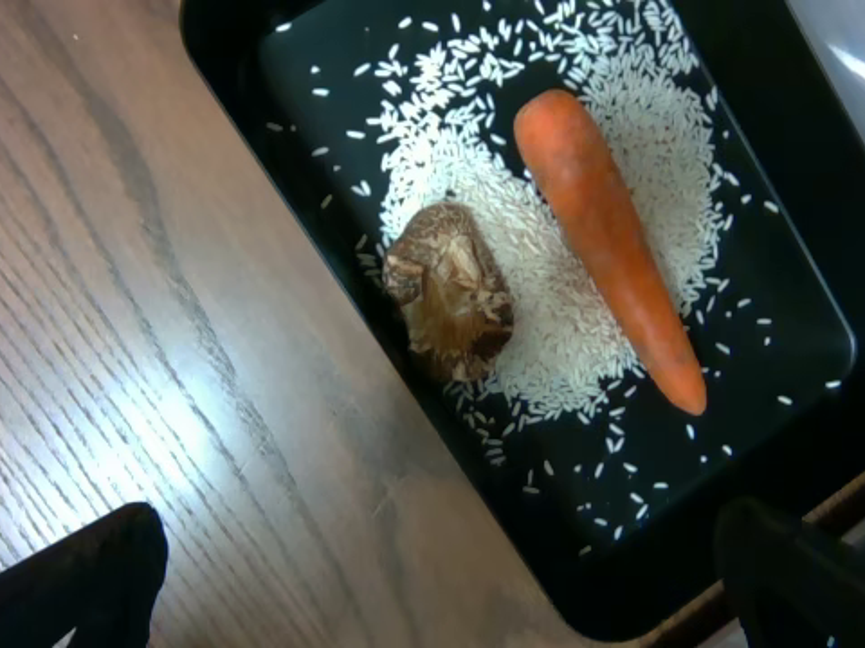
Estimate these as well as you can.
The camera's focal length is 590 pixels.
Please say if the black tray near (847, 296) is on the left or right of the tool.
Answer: right
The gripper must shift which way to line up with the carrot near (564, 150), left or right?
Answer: right
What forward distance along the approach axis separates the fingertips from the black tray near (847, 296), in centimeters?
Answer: 16.0 centimeters
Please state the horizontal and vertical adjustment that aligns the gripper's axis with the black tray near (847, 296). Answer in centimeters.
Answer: right 17.5 centimeters; down 2.7 centimeters
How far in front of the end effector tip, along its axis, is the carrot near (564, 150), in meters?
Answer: 0.144 meters
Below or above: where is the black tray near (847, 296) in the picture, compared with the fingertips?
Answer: above
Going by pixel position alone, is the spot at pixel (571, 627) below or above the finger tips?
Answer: below
